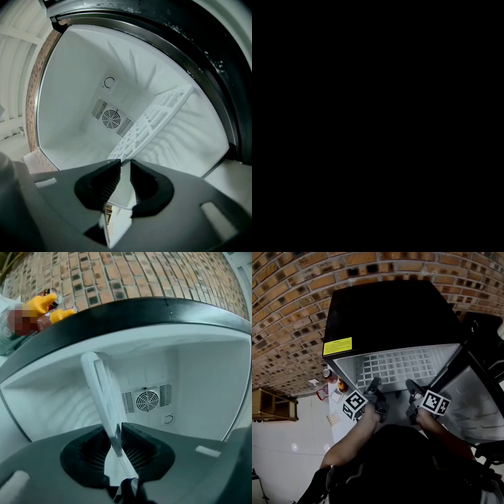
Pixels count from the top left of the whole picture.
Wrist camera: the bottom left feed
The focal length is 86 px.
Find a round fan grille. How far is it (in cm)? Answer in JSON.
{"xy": [148, 400], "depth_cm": 29.5}
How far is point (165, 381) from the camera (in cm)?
27.0
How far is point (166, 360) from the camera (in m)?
0.25
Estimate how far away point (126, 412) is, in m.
0.32
